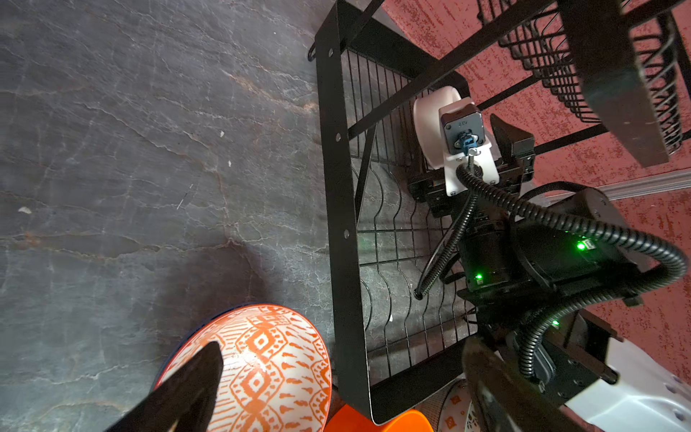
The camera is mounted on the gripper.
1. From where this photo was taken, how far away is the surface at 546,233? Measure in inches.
around 7.7 inches
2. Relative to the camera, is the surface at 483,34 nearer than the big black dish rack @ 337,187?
yes
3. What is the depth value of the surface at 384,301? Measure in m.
around 0.326 metres
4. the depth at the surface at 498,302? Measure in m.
around 0.240 metres
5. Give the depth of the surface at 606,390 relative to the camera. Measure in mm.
around 190 millimetres
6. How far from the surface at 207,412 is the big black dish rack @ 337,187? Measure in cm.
around 20.1 centimetres
